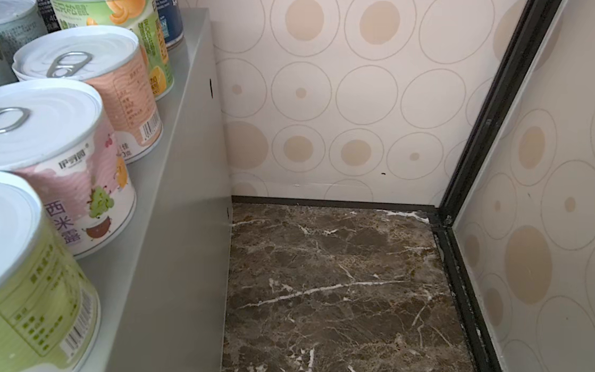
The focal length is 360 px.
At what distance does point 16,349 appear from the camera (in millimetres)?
117

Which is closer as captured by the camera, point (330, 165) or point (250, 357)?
point (250, 357)

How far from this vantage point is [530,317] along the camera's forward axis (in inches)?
19.95

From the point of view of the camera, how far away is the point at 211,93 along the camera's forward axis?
47.7 centimetres

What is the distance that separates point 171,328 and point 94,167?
0.13m

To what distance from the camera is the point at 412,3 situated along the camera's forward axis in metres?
0.53

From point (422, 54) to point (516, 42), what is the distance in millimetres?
127

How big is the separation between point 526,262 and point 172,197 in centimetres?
51.2

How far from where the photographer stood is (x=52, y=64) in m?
0.21

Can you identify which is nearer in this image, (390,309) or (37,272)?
(37,272)

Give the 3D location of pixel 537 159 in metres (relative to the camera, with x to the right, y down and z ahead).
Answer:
(0.342, -0.034, 0.521)

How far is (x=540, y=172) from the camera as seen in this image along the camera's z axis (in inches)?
20.18

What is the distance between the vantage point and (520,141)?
1.847ft

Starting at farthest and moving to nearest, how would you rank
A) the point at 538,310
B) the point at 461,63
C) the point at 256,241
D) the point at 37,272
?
1. the point at 256,241
2. the point at 461,63
3. the point at 538,310
4. the point at 37,272

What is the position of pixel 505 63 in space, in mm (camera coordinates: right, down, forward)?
(315, -173, 562)

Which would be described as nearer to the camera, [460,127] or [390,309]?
[390,309]

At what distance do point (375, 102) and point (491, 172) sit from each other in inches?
9.26

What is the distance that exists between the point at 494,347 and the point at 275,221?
42.1 centimetres

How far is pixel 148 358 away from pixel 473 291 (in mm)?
610

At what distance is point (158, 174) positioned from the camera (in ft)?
0.79

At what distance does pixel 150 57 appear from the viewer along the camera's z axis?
0.29 meters

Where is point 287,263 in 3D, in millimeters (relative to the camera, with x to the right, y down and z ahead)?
(-18, 129, 618)

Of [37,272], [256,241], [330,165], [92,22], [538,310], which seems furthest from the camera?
[330,165]
